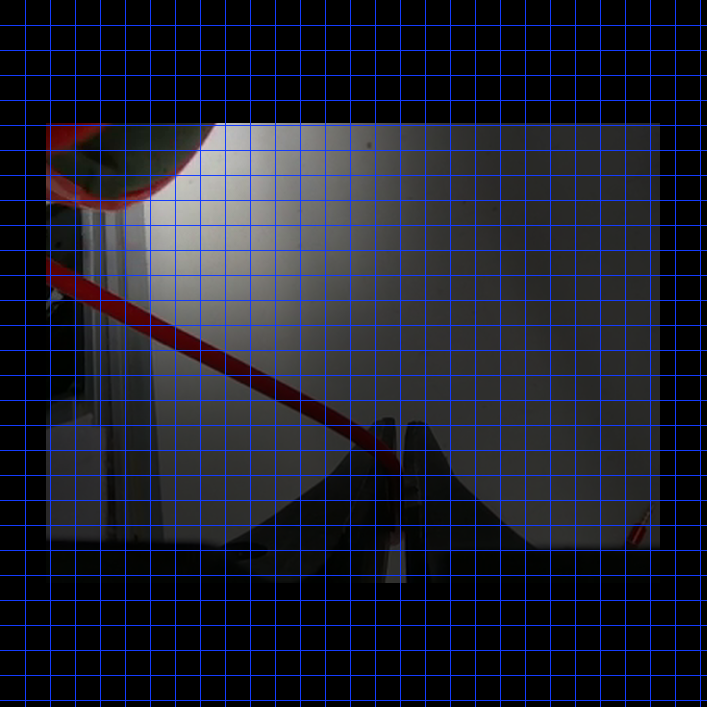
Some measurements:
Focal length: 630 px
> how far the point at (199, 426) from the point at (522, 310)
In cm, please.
24.3 centimeters.
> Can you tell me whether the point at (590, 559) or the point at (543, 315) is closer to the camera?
The point at (590, 559).
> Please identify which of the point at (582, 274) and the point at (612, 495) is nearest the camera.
The point at (612, 495).
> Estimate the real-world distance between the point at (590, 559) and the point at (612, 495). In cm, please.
35.3 centimeters.
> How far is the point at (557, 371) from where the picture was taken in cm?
39.2 centimeters.
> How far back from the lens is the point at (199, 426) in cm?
46.6 centimeters.
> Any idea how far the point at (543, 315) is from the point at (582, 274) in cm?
3.9 centimeters.
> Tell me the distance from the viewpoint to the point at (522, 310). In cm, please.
41.8 centimeters.
